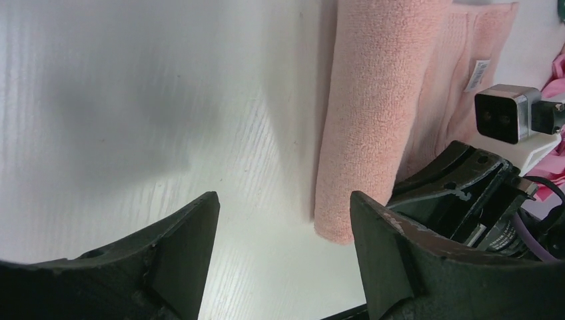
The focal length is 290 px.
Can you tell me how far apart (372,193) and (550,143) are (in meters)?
0.149

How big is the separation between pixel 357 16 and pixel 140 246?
0.510ft

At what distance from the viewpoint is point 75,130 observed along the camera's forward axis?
0.414 feet

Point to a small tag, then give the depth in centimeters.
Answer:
(478, 73), 29.7 centimeters

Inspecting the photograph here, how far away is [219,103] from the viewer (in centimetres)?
16.1

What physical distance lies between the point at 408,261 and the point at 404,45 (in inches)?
4.97

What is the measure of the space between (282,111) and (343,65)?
4.7cm

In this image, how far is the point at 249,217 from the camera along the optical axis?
0.204 meters

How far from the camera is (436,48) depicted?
256mm

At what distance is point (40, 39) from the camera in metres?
0.110

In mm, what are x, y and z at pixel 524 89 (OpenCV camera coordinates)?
(188, -56, 226)

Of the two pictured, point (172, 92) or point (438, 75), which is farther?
point (438, 75)

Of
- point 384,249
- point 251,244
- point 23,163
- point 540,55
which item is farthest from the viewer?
point 540,55

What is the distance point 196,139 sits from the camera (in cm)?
16.1

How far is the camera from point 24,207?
12.6 centimetres

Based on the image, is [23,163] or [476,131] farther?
[476,131]

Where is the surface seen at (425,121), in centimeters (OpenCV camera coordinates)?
(13.7, -3.9, 28.5)

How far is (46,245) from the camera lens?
13.6cm
